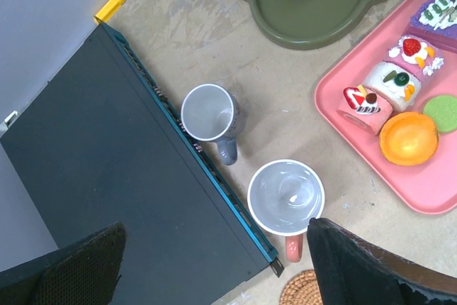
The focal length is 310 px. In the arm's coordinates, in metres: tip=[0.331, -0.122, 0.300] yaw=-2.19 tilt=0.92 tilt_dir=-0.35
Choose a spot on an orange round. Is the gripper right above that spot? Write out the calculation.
Orange round: at (409, 137)
Spot straight below the gripper: (294, 202)
Gap right in the picture ≈ 0.128 m
Gap up in the picture ≈ 0.074 m
Picture right, in the arm's axes = (cos(yaw), sin(yaw)) = (cos(-2.19), sin(-2.19)) = (-0.580, -0.814)
Picture up, in the arm's axes = (-sin(yaw), cos(yaw)) = (0.814, -0.580)
Move = gap right * picture right + gap up * picture up = 0.128 * (-0.580, -0.814) + 0.074 * (0.814, -0.580) = (-0.014, -0.147) m
New position = tip + move = (0.331, -0.122) + (-0.014, -0.147) = (0.317, -0.269) m
Length of the move = sqrt((-0.014)^2 + (-0.147)^2) = 0.148 m
Lined up (within 0.02 m)? 0.148 >= 0.02, so no
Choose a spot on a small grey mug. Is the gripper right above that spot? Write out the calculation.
Small grey mug: at (213, 120)
Spot straight below the gripper: (294, 202)
Gap right in the picture ≈ -0.104 m
Gap up in the picture ≈ 0.105 m
Picture right, in the arm's axes = (cos(yaw), sin(yaw)) = (cos(-2.19), sin(-2.19)) = (-0.580, -0.814)
Picture up, in the arm's axes = (-sin(yaw), cos(yaw)) = (0.814, -0.580)
Move = gap right * picture right + gap up * picture up = -0.104 * (-0.580, -0.814) + 0.105 * (0.814, -0.580) = (0.146, 0.024) m
New position = tip + move = (0.331, -0.122) + (0.146, 0.024) = (0.477, -0.098) m
Length of the move = sqrt(0.146^2 + 0.024^2) = 0.148 m
Lined up (within 0.02 m)? 0.148 >= 0.02, so no
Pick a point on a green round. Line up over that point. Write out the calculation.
Green round: at (444, 109)
Spot straight below the gripper: (294, 202)
Gap right in the picture ≈ 0.171 m
Gap up in the picture ≈ 0.110 m
Picture right, in the arm's axes = (cos(yaw), sin(yaw)) = (cos(-2.19), sin(-2.19)) = (-0.580, -0.814)
Picture up, in the arm's axes = (-sin(yaw), cos(yaw)) = (0.814, -0.580)
Move = gap right * picture right + gap up * picture up = 0.171 * (-0.580, -0.814) + 0.110 * (0.814, -0.580) = (-0.010, -0.203) m
New position = tip + move = (0.331, -0.122) + (-0.010, -0.203) = (0.321, -0.325) m
Length of the move = sqrt((-0.010)^2 + (-0.203)^2) = 0.203 m
Lined up before moving (within 0.02 m)? 0.203 >= 0.02, so no
